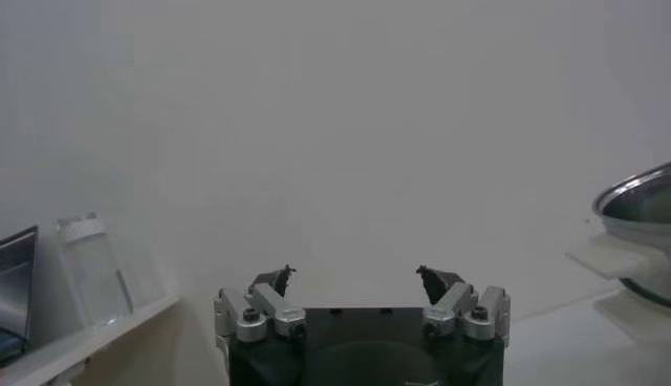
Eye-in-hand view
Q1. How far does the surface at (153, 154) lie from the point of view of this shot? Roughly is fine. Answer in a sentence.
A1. The camera is 63 centimetres from the surface at (153, 154).

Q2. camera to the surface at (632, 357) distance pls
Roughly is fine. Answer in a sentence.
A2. The surface at (632, 357) sits about 44 centimetres away.

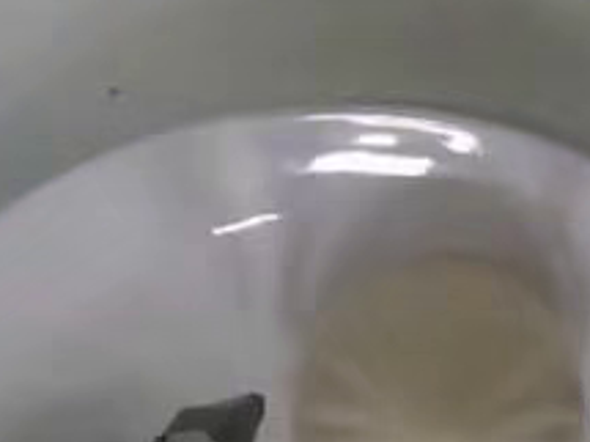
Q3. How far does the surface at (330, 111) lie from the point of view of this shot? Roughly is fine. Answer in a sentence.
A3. The camera is 24 centimetres from the surface at (330, 111).

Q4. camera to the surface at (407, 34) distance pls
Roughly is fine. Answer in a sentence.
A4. The surface at (407, 34) sits about 27 centimetres away.

